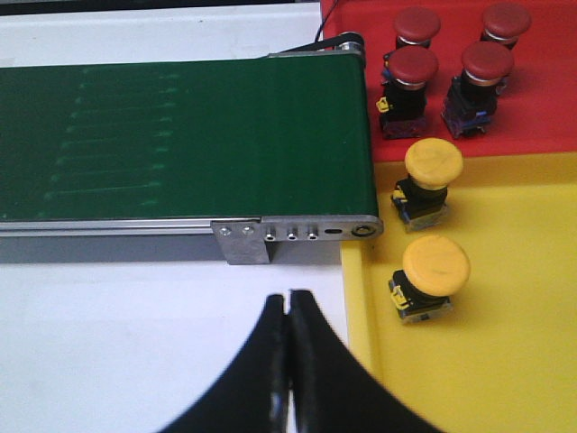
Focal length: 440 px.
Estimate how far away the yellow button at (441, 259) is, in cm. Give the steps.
Physical size ≈ 3.6 cm
Endpoints: (415, 286), (456, 244)
Size in pixels = sqrt((456 - 415)^2 + (286 - 244)^2) = 59 px
Distance from the camera = focal length * physical size / size in pixels = 440 * 3.6 / 59 = 26.8 cm
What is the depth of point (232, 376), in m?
0.076
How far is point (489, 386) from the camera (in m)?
0.297
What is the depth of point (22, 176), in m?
0.321
